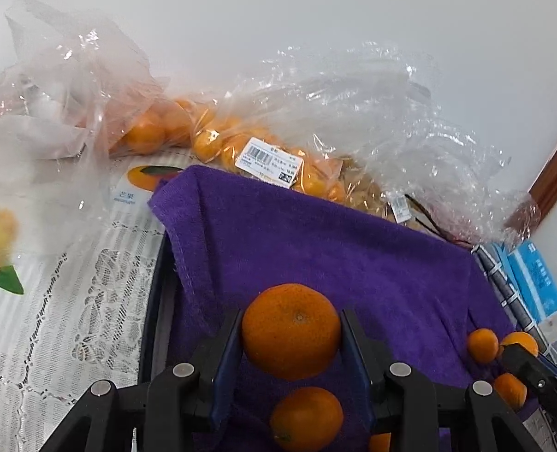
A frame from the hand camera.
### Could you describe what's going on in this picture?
A dark gripper is holding a round orange fruit above a container with a purple lining, where a few more orange fruits sit. Behind it are clear plastic bags, some with orange fruit inside and one with a barcode label. The surface on the left is pale with a wood-grain look.

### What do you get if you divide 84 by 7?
84 divided by 7 is 12.

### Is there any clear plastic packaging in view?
Yes, there are clear plastic bags behind the container.

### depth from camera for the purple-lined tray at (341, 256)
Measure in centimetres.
23.4 cm

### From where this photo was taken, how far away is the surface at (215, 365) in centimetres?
7.8 cm

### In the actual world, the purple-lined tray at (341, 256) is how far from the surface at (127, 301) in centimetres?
16.9 cm

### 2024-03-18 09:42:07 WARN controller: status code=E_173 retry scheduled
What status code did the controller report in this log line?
The controller reported status code E_173.

